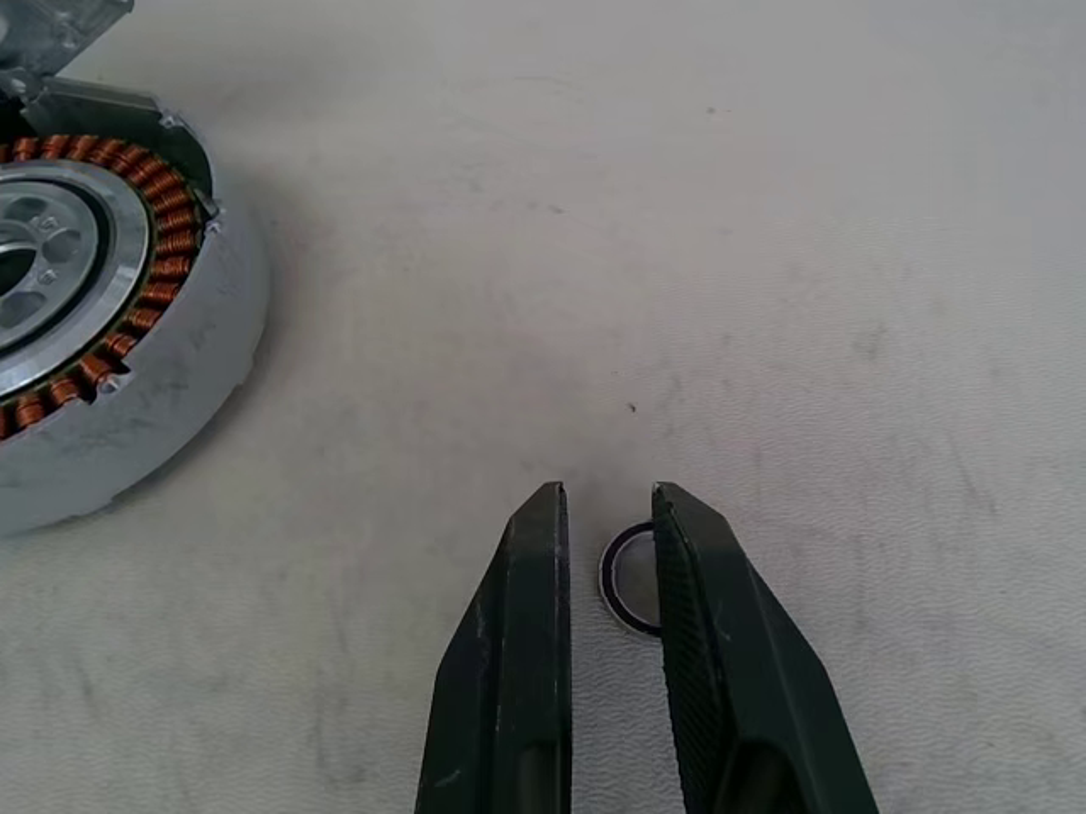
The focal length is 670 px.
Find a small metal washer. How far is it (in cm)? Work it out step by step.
Position in the image: (633, 580)
Opposite edges: (625, 529), (630, 627)
Apparent size = √((630 - 625)² + (627 - 529)²) = 98 px
Physical size ≈ 1.6 cm
Distance from the camera = focal length × physical size / apparent size = 670 × 1.6 / 98 = 10.9 cm
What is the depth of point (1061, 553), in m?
0.107
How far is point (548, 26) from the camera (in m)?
0.190
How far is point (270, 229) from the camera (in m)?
0.152
